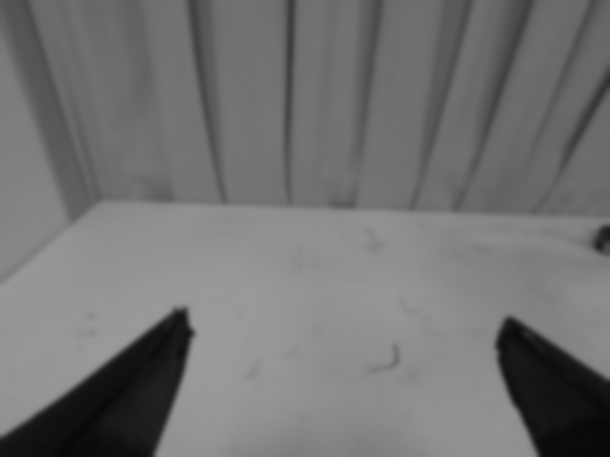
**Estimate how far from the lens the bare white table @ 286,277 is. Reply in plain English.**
Looks like 53.9 cm.

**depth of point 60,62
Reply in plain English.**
56.7 cm.

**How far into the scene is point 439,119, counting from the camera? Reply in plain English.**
Roughly 60.3 cm from the viewpoint.

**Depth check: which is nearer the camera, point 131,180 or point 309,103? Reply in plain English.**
Pretty sure it's point 309,103.

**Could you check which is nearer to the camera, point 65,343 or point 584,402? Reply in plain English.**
point 584,402

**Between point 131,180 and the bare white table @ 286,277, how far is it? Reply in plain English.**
About 38.0 cm.

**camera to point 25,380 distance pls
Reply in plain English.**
It's roughly 38.3 cm from the lens.

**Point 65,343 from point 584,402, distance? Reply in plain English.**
48.9 cm

